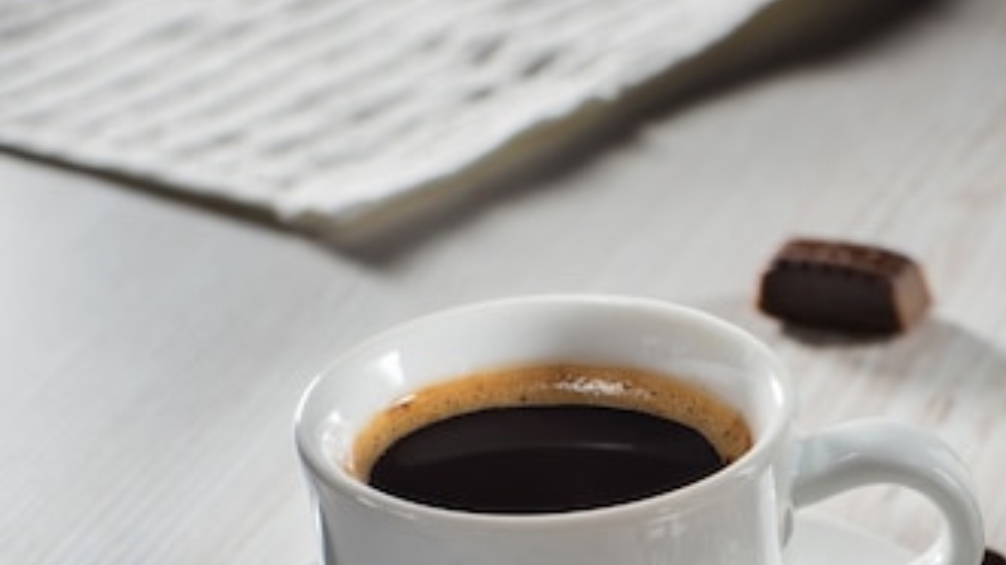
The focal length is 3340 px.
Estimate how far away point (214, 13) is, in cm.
80.6
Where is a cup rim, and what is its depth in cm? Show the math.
Location: (621, 305)
Opposite edges: (293, 426), (791, 396)
Span in the image = sqrt((791 - 293)^2 + (426 - 396)^2) = 499 px
Actual span: about 6.8 cm
Distance = focal length * actual span / span in the image = 3340 * 6.8 / 499 = 45.5 cm
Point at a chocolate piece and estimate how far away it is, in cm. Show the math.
Location: (843, 287)
Opposite edges: (761, 277), (928, 296)
Span in the image = sqrt((928 - 761)^2 + (296 - 277)^2) = 168 px
Actual span: about 3.3 cm
Distance = focal length * actual span / span in the image = 3340 * 3.3 / 168 = 65.6 cm
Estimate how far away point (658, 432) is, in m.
0.47
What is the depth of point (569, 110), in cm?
74.8
